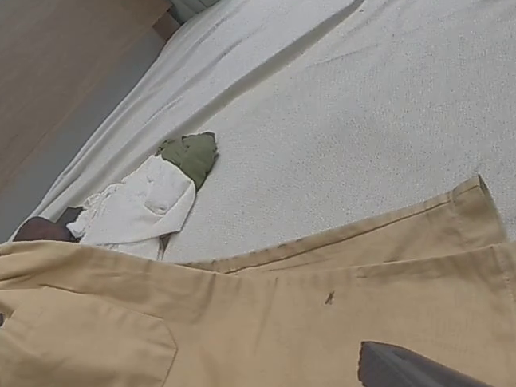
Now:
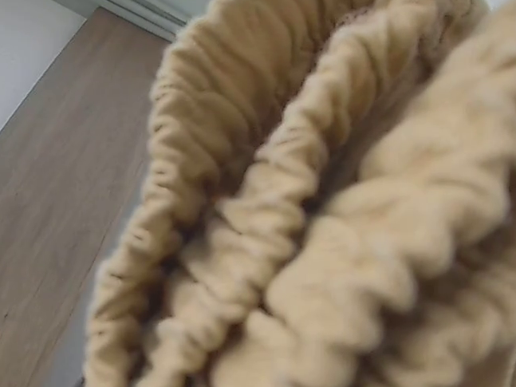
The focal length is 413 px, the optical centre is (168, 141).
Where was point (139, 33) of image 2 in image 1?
out of view
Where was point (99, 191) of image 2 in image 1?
[49, 95]
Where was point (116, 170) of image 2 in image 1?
[70, 81]
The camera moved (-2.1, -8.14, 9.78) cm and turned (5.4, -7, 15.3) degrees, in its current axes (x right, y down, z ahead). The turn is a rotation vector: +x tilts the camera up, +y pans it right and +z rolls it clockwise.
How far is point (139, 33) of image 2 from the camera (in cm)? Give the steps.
Match in image 1: out of view, so can't triangulate
Depth by eye ≈ 137.4 cm
